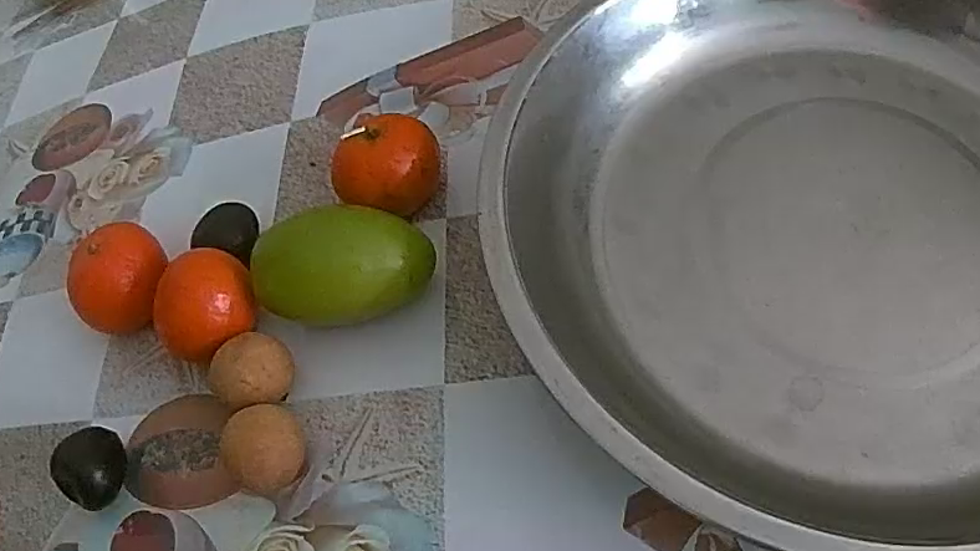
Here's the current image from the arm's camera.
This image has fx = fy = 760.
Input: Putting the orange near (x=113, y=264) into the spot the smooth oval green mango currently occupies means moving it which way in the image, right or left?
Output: Right.
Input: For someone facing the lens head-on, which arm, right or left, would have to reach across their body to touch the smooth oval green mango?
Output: Left.
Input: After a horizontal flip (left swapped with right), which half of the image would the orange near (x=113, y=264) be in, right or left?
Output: Right.
